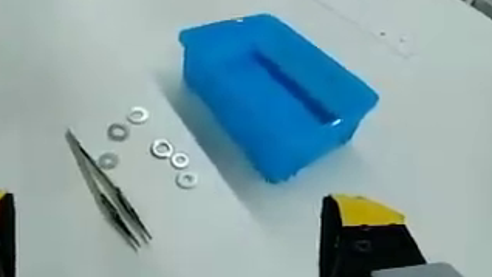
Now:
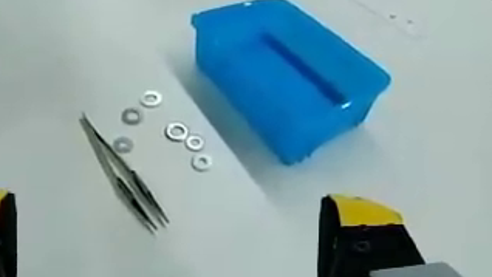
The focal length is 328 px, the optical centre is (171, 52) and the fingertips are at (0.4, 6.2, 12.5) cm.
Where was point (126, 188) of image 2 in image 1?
[110, 205]
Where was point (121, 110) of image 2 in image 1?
[107, 126]
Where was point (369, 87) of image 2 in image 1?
[356, 106]
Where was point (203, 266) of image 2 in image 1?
out of view
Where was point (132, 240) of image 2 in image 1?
[116, 256]
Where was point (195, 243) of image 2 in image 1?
[180, 259]
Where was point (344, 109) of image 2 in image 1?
[332, 127]
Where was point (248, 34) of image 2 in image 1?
[237, 51]
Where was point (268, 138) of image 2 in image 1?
[254, 156]
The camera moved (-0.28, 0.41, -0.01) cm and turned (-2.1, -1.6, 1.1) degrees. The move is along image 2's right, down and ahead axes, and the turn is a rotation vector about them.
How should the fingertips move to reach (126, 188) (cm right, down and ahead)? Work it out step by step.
Match in image 1: (110, 205)
Lens distortion: too large to triangulate
Depth ~ 22.1 cm
Right of the camera ~ -3.2 cm
Down from the camera ~ 9.9 cm
Offset = (right, down, depth) - fingertips = (-3.2, 9.9, 22.1) - (0.4, 6.2, 12.5) = (-3.6, 3.7, 9.6) cm
Is that point where the fingertips would close? no
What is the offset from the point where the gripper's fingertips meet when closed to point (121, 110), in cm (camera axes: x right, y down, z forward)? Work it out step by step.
Match in image 1: (107, 126)
Lens distortion: small
With the camera's turn undone = (107, 126) rotated by (2.1, 1.6, -1.1) degrees = (118, 114)
Disparity in y = 114 - 110 = 4 px, too small to triangulate
Depth ~ 28.6 cm
Right of the camera = (x - centre x) * depth / focal length = (121 - 171) * 28.6 / 328 = -4.4 cm
Down from the camera = (y - centre y) * depth / focal length = (110 - 52) * 28.6 / 328 = 5.1 cm
Offset = (right, down, depth) - fingertips = (-4.4, 5.1, 28.6) - (0.4, 6.2, 12.5) = (-4.8, -1.1, 16.1) cm
Is that point where the fingertips would close? no
